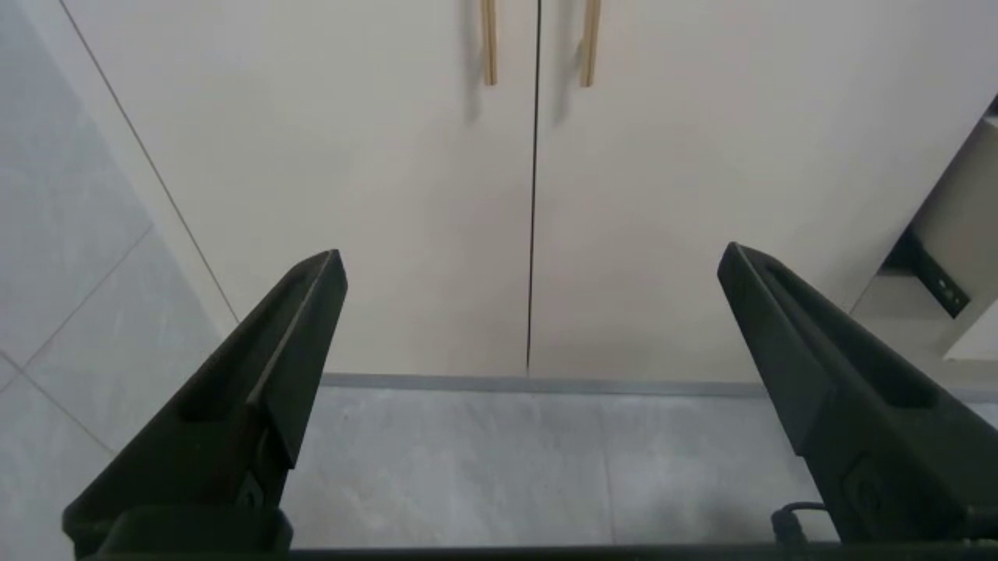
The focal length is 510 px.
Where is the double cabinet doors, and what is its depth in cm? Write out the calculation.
Position in the image: (655, 203)
Edges: (169, 190), (928, 190)
Size in pixels = 928 - 169 = 759 px
Real size ~ 76.5 cm
Depth = focal length * real size / size in pixels = 510 * 76.5 / 759 = 51.4 cm
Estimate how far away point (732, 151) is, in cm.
47.0
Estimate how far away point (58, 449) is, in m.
0.461
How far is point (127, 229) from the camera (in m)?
0.531
